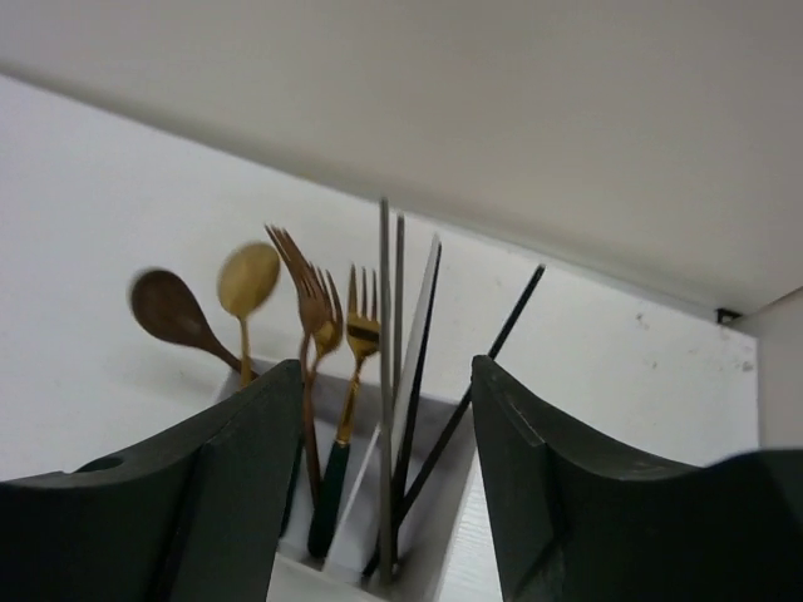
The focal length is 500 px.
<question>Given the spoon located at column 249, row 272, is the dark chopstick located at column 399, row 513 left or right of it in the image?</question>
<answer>right</answer>
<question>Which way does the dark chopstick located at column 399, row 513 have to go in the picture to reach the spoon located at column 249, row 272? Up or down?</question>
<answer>up</answer>
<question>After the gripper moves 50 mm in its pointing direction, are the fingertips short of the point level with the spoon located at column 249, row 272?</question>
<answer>yes</answer>
